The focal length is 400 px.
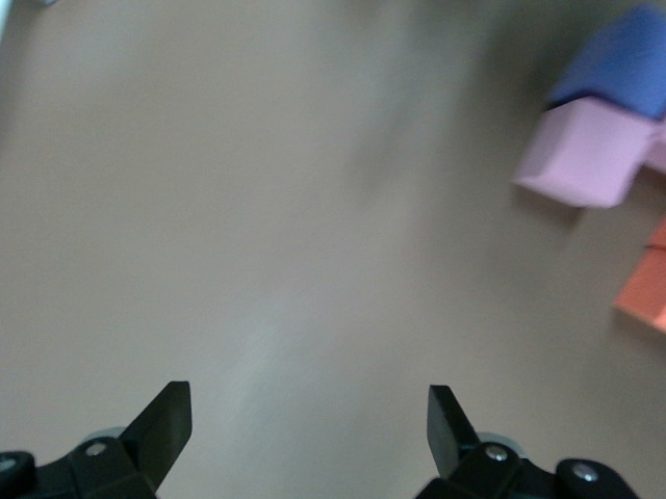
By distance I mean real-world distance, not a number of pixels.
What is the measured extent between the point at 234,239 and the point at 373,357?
177 mm

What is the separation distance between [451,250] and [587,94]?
0.528ft

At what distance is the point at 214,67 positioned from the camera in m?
0.370

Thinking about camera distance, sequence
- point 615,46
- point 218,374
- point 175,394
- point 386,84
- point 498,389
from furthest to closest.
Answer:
1. point 218,374
2. point 498,389
3. point 386,84
4. point 615,46
5. point 175,394

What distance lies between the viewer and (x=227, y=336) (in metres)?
0.405

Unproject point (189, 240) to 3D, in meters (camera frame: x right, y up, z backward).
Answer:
(-0.143, 0.013, -0.395)

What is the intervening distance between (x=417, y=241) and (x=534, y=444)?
231 millimetres

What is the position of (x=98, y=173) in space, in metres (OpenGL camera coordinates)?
(-0.234, 0.080, -0.394)

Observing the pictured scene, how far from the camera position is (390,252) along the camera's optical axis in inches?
14.90

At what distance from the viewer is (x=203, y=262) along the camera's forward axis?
39.7cm

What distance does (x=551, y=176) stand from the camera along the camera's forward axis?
11.70 inches

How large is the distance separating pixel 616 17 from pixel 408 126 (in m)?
0.190

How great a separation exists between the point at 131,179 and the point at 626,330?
1.608ft

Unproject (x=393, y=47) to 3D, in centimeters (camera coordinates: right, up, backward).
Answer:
(5.1, 18.2, -35.3)

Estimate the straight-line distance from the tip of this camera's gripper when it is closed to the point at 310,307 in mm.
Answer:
229

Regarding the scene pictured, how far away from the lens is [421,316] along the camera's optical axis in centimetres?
38.4

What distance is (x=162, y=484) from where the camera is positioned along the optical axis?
0.437m

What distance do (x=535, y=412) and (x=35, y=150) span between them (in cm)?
55.4

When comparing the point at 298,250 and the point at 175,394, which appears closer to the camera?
the point at 175,394

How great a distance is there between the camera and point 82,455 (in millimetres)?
102

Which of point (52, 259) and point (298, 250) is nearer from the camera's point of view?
point (298, 250)

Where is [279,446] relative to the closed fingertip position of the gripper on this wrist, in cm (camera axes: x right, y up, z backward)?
(-4.9, -13.8, -25.3)

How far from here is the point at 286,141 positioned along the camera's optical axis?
0.373 m

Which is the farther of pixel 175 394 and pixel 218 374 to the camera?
pixel 218 374

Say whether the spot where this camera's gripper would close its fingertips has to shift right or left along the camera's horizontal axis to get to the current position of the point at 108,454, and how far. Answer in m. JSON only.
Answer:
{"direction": "left", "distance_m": 0.048}

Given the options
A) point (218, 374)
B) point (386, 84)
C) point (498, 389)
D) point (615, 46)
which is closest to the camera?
point (615, 46)

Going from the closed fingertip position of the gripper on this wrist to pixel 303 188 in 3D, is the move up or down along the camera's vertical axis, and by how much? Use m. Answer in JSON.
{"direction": "up", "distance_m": 0.123}
